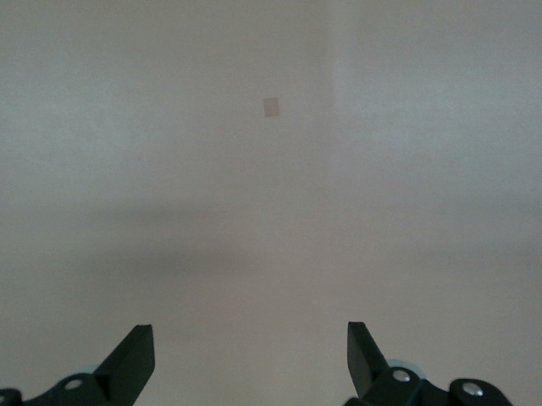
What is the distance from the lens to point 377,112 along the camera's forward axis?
518 millimetres

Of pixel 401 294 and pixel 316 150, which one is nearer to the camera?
pixel 316 150

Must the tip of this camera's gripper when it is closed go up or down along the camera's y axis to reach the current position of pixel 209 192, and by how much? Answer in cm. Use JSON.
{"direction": "up", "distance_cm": 8.6}

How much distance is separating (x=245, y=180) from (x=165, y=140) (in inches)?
5.62

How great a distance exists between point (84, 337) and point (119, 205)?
0.831 ft

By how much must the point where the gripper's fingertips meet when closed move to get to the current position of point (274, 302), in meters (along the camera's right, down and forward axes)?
(0.012, 0.104, 0.406)

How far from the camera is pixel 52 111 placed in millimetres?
520

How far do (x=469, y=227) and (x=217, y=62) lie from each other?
493 mm

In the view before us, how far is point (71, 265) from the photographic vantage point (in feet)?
1.839

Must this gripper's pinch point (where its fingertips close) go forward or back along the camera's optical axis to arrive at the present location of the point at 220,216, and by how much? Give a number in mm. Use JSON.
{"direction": "forward", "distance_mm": 382}

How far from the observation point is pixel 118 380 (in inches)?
4.58

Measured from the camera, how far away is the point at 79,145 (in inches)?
20.81

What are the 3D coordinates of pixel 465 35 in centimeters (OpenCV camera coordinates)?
(29.4, -26.3, 49.8)

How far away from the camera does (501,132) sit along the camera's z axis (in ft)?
1.709

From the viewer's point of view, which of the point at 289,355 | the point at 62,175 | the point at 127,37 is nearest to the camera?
the point at 127,37

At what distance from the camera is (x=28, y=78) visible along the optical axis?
513 millimetres

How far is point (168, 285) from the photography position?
566 millimetres

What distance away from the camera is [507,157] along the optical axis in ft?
1.730

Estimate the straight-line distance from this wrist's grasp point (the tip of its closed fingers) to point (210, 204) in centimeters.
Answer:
39.6

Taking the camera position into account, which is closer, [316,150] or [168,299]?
[316,150]

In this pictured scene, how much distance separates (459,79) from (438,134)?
8.9cm

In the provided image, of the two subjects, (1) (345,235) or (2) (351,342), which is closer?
(2) (351,342)

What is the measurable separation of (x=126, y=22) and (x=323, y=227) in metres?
0.446

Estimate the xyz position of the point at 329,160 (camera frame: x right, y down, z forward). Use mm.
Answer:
(91, -75, 531)

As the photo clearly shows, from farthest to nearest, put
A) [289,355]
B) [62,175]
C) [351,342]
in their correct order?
[289,355] > [62,175] > [351,342]

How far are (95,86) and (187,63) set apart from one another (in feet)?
0.498

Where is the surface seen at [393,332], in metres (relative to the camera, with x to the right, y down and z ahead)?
(0.212, 0.224, 0.578)
